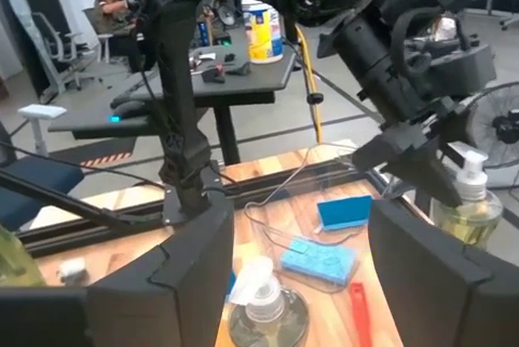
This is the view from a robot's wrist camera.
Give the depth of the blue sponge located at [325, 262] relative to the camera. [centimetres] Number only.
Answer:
53.2
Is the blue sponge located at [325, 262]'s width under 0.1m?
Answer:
yes
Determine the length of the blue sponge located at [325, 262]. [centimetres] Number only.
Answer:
10.4
